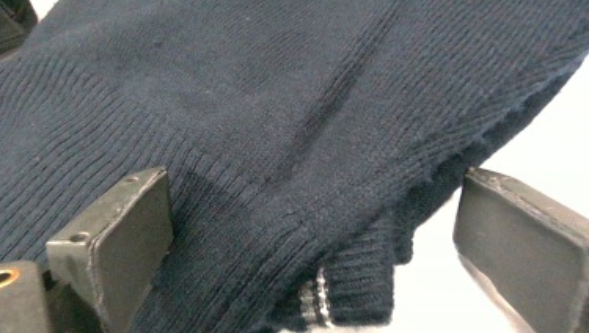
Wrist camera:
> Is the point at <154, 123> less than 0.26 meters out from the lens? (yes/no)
Yes
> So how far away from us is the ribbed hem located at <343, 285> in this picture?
8.7 centimeters
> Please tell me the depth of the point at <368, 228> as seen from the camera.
9.0 centimeters
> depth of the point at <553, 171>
11.0 centimeters
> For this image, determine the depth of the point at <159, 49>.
13.4 centimeters
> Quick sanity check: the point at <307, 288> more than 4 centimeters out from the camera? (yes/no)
Yes
